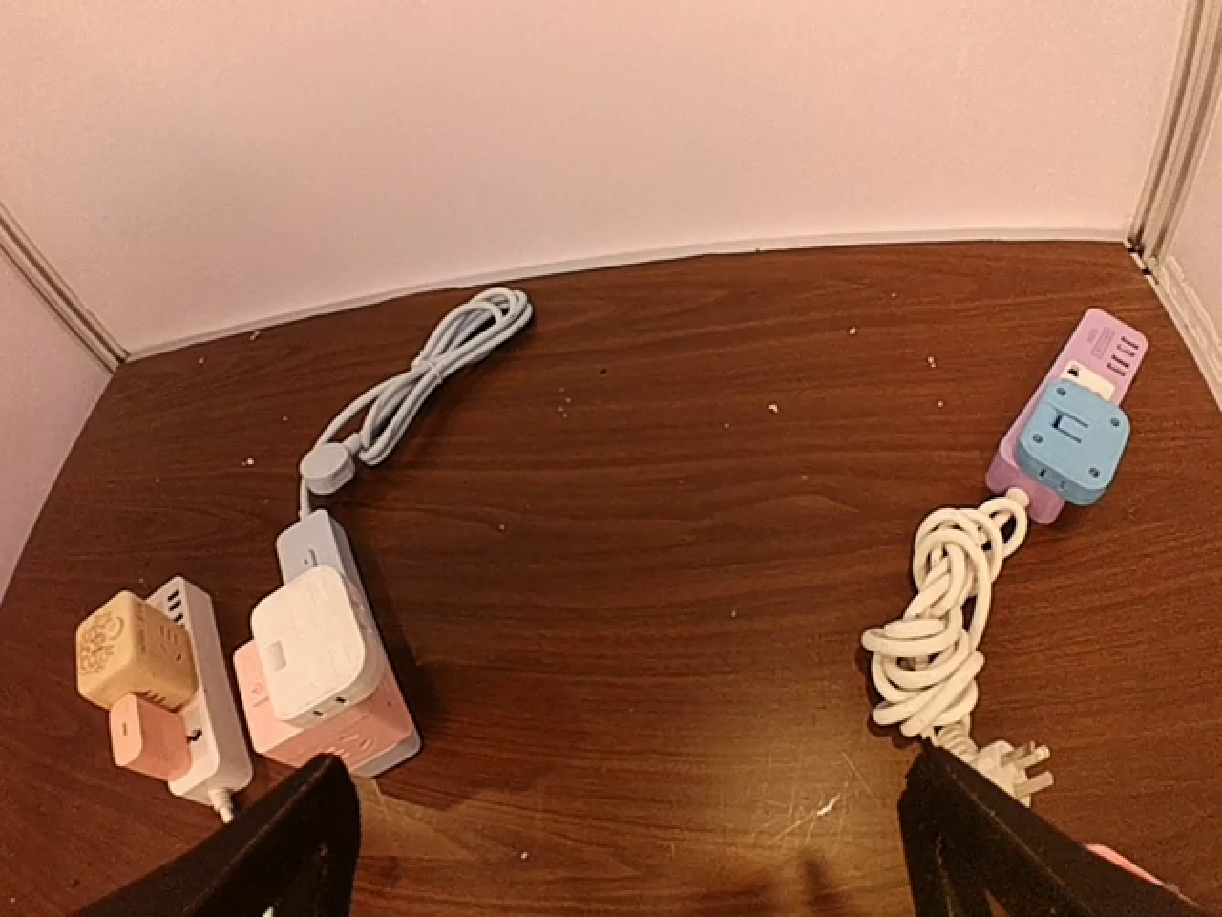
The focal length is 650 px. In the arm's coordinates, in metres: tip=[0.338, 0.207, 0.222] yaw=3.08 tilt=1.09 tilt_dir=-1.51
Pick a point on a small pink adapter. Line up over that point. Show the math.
Small pink adapter: at (1100, 358)
Going straight down, the gripper lands at: (737, 851)
Error right in the image ≈ 0.262 m
Error up in the image ≈ 0.230 m
Image right, in the arm's axes = (cos(yaw), sin(yaw)) = (cos(3.08), sin(3.08)) = (-0.998, 0.062)
Image up, in the arm's axes = (-sin(yaw), cos(yaw)) = (-0.062, -0.998)
Move = error right × image right + error up × image up = 0.262 × (-0.998, 0.062) + 0.230 × (-0.062, -0.998) = (-0.276, -0.213) m
Goal = tip + move = (0.338, 0.207) + (-0.276, -0.213) = (0.062, -0.006) m
Distance to move = √((-0.276)² + (-0.213)²) = 0.349 m
Lined up already (within 0.02 m)? 0.349 ≥ 0.02, so no
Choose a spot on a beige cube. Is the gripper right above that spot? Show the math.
Beige cube: at (134, 650)
Going straight down, the gripper lands at: (737, 851)
Error right in the image ≈ -0.311 m
Error up in the image ≈ 0.075 m
Image right, in the arm's axes = (cos(yaw), sin(yaw)) = (cos(3.08), sin(3.08)) = (-0.998, 0.062)
Image up, in the arm's axes = (-sin(yaw), cos(yaw)) = (-0.062, -0.998)
Move = error right × image right + error up × image up = -0.311 × (-0.998, 0.062) + 0.075 × (-0.062, -0.998) = (0.306, -0.094) m
Goal = tip + move = (0.338, 0.207) + (0.306, -0.094) = (0.644, 0.113) m
Distance to move = √(0.306² + (-0.094)²) = 0.320 m
Lined up (within 0.02 m)? 0.320 ≥ 0.02, so no
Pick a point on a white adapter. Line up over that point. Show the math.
White adapter: at (325, 663)
Going straight down, the gripper lands at: (737, 851)
Error right in the image ≈ -0.152 m
Error up in the image ≈ 0.067 m
Image right, in the arm's axes = (cos(yaw), sin(yaw)) = (cos(3.08), sin(3.08)) = (-0.998, 0.062)
Image up, in the arm's axes = (-sin(yaw), cos(yaw)) = (-0.062, -0.998)
Move = error right × image right + error up × image up = -0.152 × (-0.998, 0.062) + 0.067 × (-0.062, -0.998) = (0.148, -0.076) m
Goal = tip + move = (0.338, 0.207) + (0.148, -0.076) = (0.486, 0.131) m
Distance to move = √(0.148² + (-0.076)²) = 0.166 m
Lined up already (within 0.02 m)? 0.166 ≥ 0.02, so no
